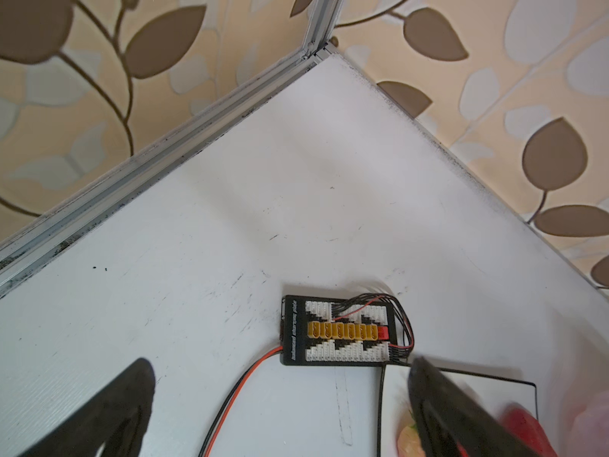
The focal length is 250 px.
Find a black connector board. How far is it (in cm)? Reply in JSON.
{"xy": [325, 340], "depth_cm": 28.5}
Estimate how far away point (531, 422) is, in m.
0.31
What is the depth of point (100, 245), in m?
0.27
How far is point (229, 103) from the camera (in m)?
0.41
